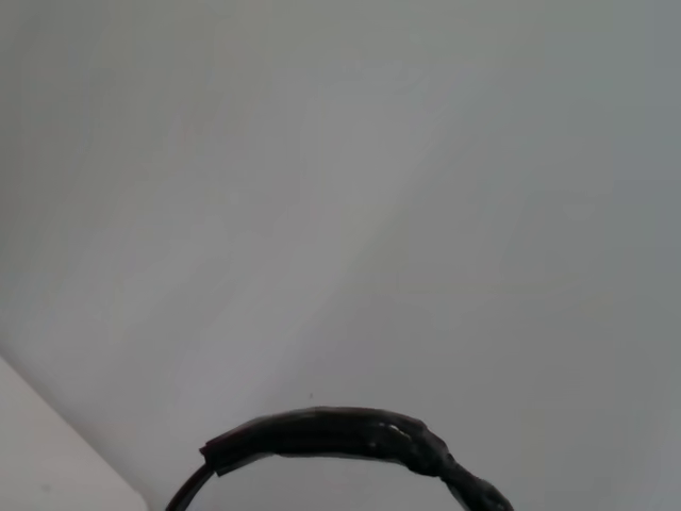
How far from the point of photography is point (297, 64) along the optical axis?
21.84 inches

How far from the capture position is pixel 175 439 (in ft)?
1.719

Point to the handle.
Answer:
(342, 437)

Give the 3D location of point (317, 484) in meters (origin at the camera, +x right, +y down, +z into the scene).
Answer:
(-0.020, 0.154, 0.437)

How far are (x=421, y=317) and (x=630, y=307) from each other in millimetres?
131

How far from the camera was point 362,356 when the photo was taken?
45.8 cm

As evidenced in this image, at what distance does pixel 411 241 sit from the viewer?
1.522 ft

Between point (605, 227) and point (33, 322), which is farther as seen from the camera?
point (33, 322)

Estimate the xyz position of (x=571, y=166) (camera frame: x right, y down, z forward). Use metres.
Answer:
(0.145, -0.059, 0.419)

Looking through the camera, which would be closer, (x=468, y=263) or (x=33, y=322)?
(x=468, y=263)

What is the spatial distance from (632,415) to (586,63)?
228 mm

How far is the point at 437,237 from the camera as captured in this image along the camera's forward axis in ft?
1.490

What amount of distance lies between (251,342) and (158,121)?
9.64 inches

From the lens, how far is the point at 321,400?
467 mm

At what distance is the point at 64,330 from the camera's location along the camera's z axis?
0.607 metres

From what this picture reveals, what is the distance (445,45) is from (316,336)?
242mm

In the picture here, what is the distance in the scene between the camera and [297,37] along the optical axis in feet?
1.842
